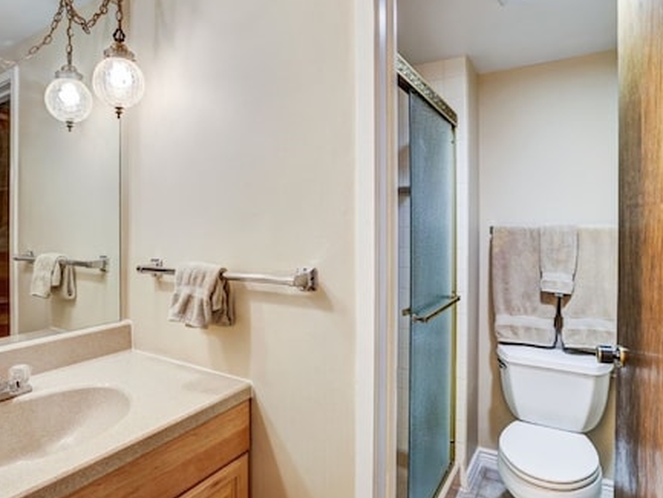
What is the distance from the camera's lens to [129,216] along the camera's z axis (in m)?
1.47

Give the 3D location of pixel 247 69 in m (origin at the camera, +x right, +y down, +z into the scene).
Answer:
(-0.27, -0.55, 1.19)

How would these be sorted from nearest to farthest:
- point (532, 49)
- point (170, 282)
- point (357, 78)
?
point (357, 78) < point (170, 282) < point (532, 49)

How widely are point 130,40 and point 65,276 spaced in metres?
0.93

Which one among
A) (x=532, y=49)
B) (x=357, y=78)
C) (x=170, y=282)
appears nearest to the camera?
(x=357, y=78)

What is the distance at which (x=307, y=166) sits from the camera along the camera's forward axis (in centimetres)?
111

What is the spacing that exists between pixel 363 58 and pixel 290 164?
1.10ft

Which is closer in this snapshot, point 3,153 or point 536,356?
point 3,153

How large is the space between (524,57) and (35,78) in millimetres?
2278

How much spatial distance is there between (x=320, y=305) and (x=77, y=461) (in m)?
0.65

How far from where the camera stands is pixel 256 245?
3.93 feet

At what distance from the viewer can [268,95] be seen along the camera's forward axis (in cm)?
116

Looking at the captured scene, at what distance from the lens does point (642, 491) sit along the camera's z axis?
1.04 m

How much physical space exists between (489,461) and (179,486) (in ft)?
6.69

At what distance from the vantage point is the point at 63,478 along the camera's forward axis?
710 millimetres

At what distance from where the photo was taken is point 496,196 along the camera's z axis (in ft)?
7.95

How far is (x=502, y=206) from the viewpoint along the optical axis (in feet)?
7.90

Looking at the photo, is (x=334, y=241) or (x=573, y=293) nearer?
(x=334, y=241)

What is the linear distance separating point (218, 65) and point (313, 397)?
107 centimetres

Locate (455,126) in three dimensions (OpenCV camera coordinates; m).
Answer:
(0.62, -0.63, 2.10)

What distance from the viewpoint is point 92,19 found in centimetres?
135

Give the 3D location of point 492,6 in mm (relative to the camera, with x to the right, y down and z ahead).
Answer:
(650, -1001, 1704)
